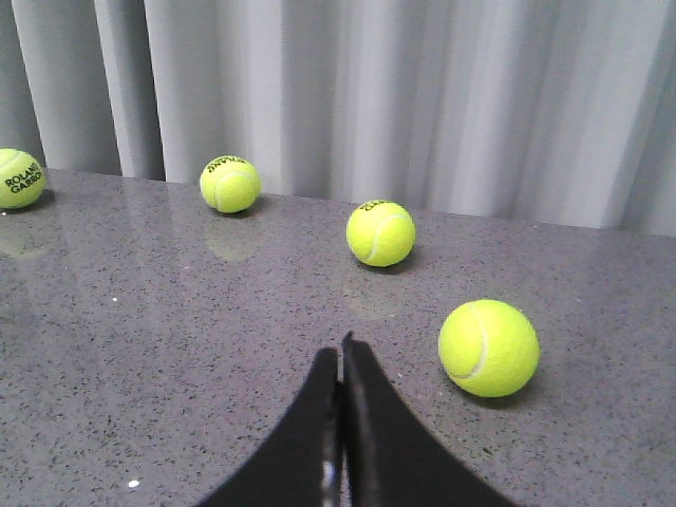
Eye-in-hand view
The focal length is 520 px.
[request] Pixel (x=60, y=184) is how far from the camera?
Options: 67.5 cm | 101.2 cm | 151.6 cm | 227.2 cm
[reply] 67.5 cm
[request] What's the camera's distance to pixel (x=348, y=246)?
Options: 100.8 cm | 55.9 cm
[reply] 55.9 cm
[request] Where along the depth axis is pixel (x=667, y=296), counting from the camera?
Options: 49.8 cm | 23.5 cm
[reply] 49.8 cm
[request] How far into the scene is pixel (x=538, y=188), counting from the camera?
Options: 39.7 cm | 109.4 cm | 65.9 cm
[reply] 65.9 cm
[request] What's the distance to pixel (x=655, y=483) from the camera position?
Options: 15.8 cm | 124.5 cm | 62.6 cm | 31.5 cm
[reply] 31.5 cm
[request] need distance pixel (x=667, y=296) to pixel (x=655, y=483)
Options: 23.9 cm | 37.0 cm
[reply] 23.9 cm
[request] What's the range from the camera to pixel (x=620, y=182)?
Options: 100.5 cm | 37.1 cm | 22.6 cm | 61.1 cm
[reply] 61.1 cm
